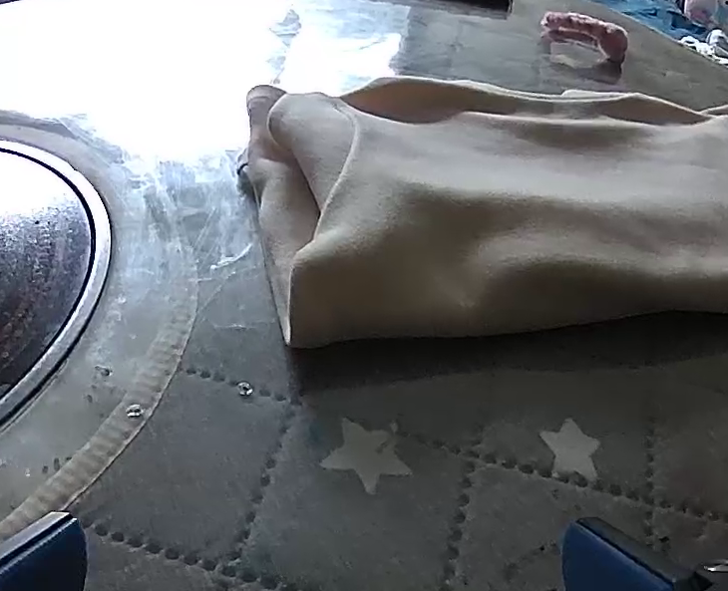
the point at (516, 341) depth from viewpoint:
24 cm
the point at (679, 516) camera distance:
19 cm
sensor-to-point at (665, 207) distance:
27 cm
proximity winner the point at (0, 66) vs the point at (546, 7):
the point at (0, 66)
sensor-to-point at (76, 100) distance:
37 cm
